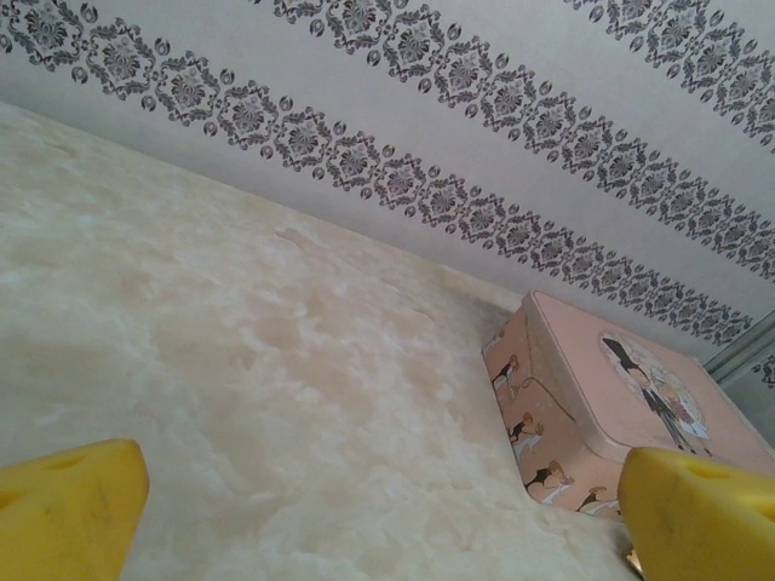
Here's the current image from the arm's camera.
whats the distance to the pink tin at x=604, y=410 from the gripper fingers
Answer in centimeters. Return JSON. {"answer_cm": 31.4}
